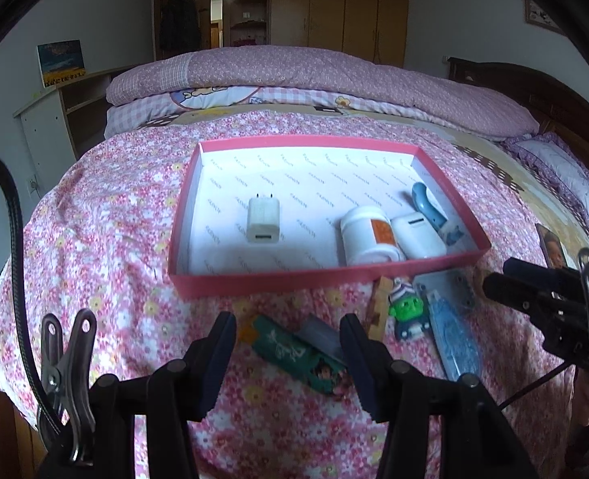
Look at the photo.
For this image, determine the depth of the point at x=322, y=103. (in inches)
27.2 inches.
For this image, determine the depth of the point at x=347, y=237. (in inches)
7.2 inches.
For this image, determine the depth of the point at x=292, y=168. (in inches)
10.7 inches.
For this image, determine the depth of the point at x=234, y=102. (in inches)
25.5 inches.
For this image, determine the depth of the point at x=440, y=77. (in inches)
67.5 inches.
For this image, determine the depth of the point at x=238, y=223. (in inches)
8.3 inches.
